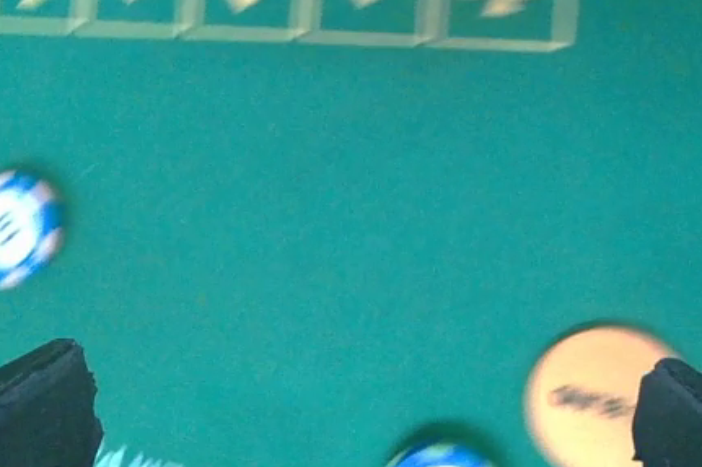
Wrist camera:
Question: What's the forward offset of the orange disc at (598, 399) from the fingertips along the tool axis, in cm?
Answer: 7.7 cm

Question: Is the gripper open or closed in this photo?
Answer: The gripper is open.

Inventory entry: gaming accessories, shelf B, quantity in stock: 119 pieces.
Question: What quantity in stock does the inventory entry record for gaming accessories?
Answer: The entry records a quantity of 119 pieces in stock.

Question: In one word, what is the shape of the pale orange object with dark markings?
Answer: Round

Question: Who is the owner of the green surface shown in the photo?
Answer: The photo does not show who owns the green surface.

